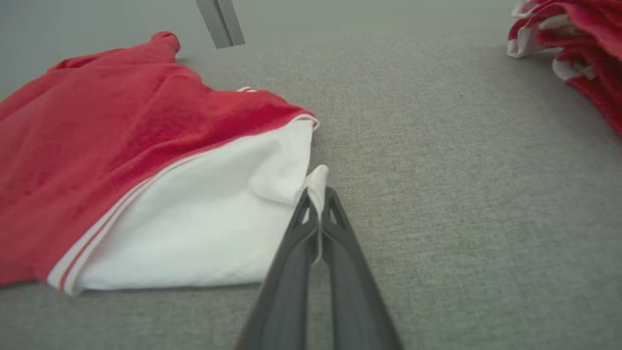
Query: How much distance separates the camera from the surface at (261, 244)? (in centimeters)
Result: Approximately 11.1cm
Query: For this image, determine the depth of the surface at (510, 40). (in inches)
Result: Approximately 7.5in
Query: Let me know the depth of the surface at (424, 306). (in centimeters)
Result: Approximately 9.4cm
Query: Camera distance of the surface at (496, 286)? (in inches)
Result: Approximately 3.7in
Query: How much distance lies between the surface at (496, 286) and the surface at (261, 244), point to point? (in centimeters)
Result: Approximately 10.0cm
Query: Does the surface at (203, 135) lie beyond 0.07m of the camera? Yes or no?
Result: Yes
